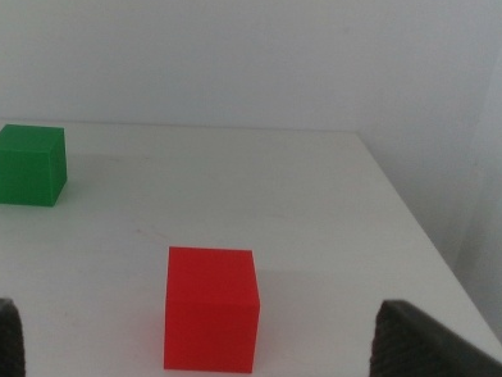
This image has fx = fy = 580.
1. Pulled directly away from the camera, would the red cube at (210, 308) lead the way ahead of the green cube at (27, 166)?
No.
2. Sorting objects by depth in ascending order, with depth measured from the camera, which comes last, the green cube at (27, 166) or the red cube at (210, 308)?
The green cube.
3. Viewed upside down, would the red cube at (210, 308) look higher in the photo than the green cube at (27, 166)?
Yes.
4. Scanning this photo from top to bottom, which do you reach first, the red cube at (210, 308) or the green cube at (27, 166)?
The green cube.
5. If the image were flipped only top to bottom, which side of the green cube at (27, 166) would the red cube at (210, 308) be on, right or left?
Right.
